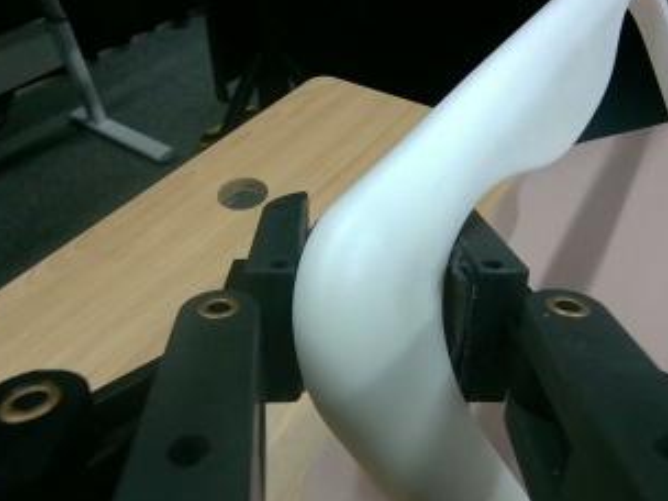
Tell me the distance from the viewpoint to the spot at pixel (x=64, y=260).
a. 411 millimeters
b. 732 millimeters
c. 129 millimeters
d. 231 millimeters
a
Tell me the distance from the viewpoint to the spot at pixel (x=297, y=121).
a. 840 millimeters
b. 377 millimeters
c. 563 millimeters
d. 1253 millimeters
c
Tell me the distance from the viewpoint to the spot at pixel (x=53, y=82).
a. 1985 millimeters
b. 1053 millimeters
a
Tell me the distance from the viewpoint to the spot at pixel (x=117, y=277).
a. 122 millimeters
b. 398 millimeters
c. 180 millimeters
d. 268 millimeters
b
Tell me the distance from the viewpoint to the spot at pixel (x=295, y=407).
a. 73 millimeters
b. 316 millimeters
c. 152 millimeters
b
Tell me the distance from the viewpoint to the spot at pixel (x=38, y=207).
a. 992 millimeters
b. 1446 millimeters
b
